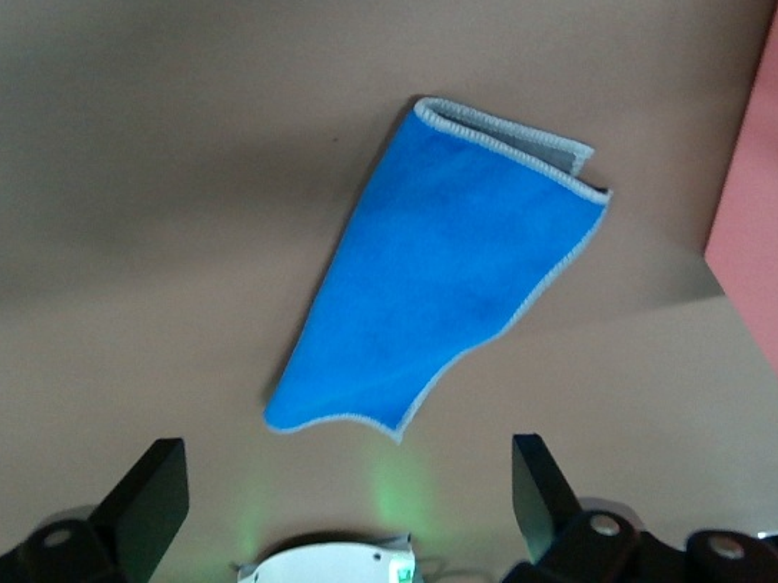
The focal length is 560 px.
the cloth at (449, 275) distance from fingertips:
0.158 m
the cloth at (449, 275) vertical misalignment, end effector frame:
0.024 m up
